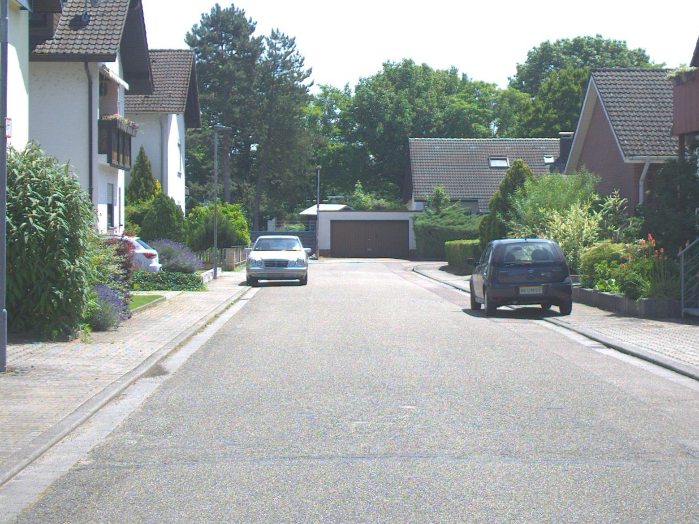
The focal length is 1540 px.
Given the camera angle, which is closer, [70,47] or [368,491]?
[368,491]

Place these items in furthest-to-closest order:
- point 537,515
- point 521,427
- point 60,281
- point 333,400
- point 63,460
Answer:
1. point 60,281
2. point 333,400
3. point 521,427
4. point 63,460
5. point 537,515

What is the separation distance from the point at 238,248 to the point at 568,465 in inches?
1950

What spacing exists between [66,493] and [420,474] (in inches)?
85.3

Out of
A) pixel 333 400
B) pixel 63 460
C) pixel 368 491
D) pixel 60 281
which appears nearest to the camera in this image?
pixel 368 491

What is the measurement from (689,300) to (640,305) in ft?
5.16

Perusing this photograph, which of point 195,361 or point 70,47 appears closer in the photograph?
point 195,361

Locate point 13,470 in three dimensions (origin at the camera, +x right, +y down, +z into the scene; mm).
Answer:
(-2187, 1345, 10010)

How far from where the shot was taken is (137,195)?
52.4 meters

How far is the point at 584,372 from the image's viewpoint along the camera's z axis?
16771 millimetres

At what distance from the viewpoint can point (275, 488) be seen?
353 inches

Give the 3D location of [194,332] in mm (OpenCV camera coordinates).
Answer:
(-2280, 1028, 22596)

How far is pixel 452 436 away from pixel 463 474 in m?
1.77

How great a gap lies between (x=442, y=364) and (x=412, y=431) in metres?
5.55

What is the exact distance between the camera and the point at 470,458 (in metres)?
10.3

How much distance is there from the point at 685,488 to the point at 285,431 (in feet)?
11.7

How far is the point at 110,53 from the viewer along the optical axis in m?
42.8

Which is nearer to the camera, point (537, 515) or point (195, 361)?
point (537, 515)

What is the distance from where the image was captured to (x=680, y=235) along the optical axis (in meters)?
29.4

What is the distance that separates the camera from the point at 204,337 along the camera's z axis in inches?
881

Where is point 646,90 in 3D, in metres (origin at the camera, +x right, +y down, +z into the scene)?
(8.85, -5.09, 45.72)

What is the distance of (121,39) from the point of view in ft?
143

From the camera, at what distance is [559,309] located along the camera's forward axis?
2947 cm
